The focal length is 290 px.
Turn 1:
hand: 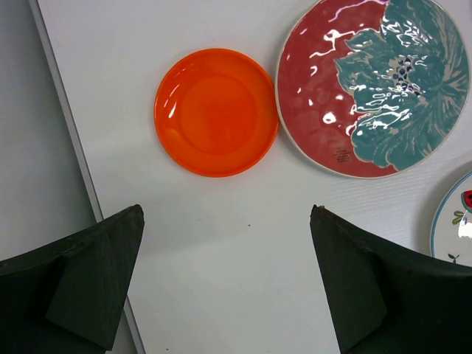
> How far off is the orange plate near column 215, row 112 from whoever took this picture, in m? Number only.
0.352
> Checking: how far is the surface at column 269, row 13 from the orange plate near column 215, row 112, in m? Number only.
0.134
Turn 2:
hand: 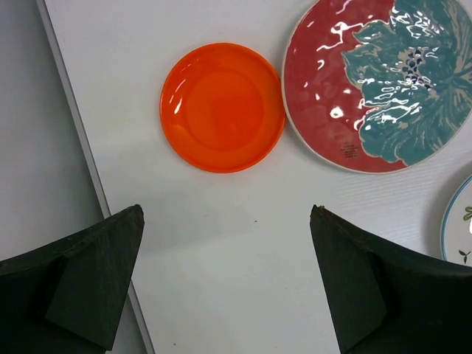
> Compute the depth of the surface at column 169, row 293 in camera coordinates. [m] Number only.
0.397
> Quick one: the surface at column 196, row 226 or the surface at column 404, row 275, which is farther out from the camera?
surface at column 196, row 226
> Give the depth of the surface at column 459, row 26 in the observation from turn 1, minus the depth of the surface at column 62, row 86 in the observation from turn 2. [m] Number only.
-0.059
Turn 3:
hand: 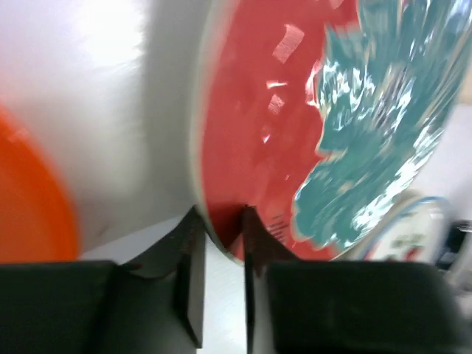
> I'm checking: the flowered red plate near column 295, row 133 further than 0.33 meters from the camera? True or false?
false
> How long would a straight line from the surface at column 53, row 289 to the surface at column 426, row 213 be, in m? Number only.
0.371
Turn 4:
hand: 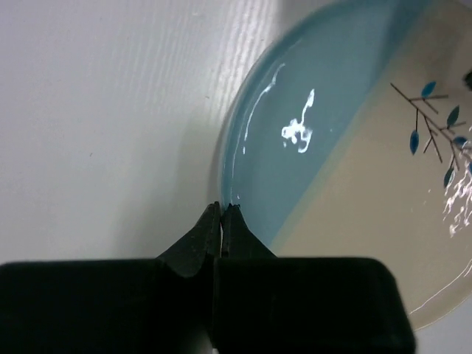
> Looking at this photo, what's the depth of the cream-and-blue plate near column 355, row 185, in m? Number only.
0.172
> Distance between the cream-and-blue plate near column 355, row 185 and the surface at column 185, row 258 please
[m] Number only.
0.125
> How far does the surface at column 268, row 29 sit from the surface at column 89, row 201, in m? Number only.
0.150
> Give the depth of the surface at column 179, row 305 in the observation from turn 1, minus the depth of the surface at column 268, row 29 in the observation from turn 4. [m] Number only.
0.222
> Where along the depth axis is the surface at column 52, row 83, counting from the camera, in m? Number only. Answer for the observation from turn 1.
0.393
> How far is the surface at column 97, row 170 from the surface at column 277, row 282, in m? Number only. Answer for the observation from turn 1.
0.280
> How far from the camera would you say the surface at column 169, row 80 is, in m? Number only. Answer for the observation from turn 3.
0.117
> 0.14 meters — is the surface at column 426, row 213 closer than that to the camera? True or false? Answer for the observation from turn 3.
false
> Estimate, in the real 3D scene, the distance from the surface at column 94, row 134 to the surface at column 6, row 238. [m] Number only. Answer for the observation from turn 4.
0.083
